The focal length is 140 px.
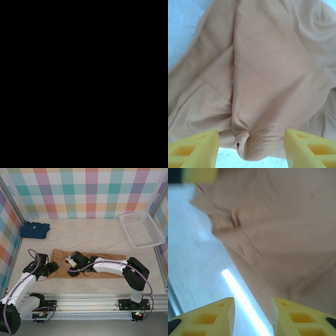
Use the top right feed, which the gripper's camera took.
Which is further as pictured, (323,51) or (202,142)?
(323,51)

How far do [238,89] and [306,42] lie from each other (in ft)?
0.406

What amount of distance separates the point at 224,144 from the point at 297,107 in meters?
0.103

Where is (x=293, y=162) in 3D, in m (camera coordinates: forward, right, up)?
(0.073, 0.022, -0.042)

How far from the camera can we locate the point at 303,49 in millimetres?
200

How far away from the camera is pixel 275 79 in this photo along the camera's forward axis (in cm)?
18.2

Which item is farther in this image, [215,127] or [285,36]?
[285,36]

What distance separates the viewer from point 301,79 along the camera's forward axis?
0.195 m

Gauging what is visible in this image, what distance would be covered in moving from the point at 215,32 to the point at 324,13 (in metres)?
0.174

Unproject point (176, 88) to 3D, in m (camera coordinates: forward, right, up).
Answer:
(0.131, -0.073, -0.004)

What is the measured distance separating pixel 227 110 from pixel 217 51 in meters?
0.067

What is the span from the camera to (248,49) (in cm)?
16.0

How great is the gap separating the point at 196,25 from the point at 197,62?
0.036 metres

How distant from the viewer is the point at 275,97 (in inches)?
7.08

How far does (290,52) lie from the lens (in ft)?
0.621

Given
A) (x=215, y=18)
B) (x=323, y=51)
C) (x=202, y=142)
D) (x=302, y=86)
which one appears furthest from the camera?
(x=323, y=51)

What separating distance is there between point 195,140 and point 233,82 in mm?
90

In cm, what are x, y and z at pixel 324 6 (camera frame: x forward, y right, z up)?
(20.9, 11.1, 11.9)

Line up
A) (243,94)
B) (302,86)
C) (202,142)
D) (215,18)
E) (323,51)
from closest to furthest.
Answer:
(202,142)
(215,18)
(243,94)
(302,86)
(323,51)

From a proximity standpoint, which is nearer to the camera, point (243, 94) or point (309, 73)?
point (243, 94)

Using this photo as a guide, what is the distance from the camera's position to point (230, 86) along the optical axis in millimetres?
156

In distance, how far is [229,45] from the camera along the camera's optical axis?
5.90 inches

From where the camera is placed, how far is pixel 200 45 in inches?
5.36
